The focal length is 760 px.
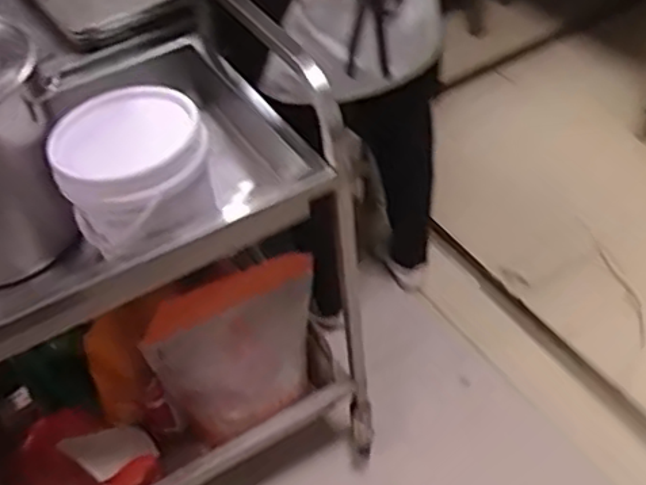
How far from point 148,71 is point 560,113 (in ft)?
4.973

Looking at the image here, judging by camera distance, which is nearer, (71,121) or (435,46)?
(71,121)

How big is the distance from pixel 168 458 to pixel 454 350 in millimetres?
782

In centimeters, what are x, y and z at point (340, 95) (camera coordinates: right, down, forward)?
(3.2, -26.3, 138.5)

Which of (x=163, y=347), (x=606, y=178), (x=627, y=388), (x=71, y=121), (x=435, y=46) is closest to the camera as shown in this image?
(x=71, y=121)

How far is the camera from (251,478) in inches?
62.05

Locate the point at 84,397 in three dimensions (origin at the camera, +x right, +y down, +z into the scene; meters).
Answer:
(-0.510, 0.332, 1.626)

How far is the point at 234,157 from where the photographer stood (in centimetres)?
141.9

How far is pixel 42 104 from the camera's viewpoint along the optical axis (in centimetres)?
101.8

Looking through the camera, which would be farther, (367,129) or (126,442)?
(367,129)

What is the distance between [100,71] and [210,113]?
0.642ft

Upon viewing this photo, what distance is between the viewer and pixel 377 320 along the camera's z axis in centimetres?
180.7

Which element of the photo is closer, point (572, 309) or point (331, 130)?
point (331, 130)

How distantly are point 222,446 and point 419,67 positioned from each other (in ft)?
2.629

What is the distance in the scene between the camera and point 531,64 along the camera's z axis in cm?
269.8

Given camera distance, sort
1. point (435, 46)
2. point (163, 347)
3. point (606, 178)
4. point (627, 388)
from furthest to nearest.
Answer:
point (606, 178), point (627, 388), point (435, 46), point (163, 347)

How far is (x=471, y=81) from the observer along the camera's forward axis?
2653 mm

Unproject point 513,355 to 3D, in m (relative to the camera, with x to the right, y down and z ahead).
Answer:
(0.482, 0.285, 1.915)

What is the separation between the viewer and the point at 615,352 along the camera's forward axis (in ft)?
6.130

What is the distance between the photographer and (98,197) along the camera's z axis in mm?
1002

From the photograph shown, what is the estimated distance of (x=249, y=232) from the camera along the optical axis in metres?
1.101

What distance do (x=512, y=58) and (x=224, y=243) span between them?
2.004 m

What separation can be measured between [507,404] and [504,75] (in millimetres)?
1335
